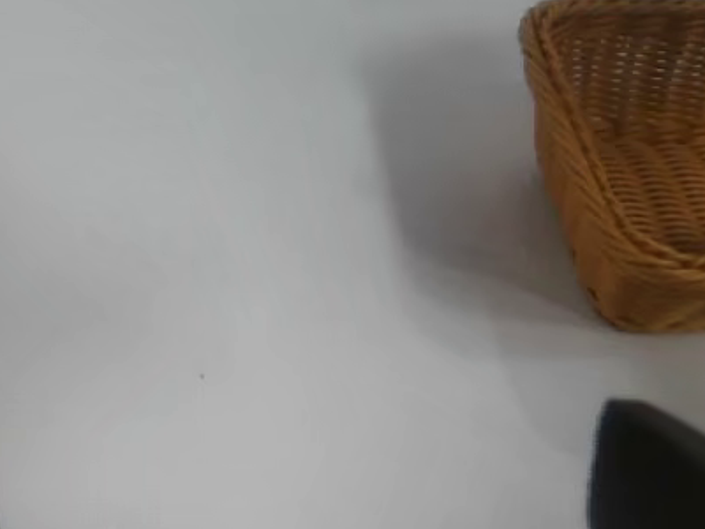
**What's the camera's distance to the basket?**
Around 51.0 centimetres.

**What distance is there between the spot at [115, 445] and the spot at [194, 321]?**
Around 7.5 centimetres.

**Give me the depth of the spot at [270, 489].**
Around 38.9 centimetres.

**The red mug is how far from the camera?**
Not in frame.

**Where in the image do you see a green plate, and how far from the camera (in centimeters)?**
Can't see any green plate.

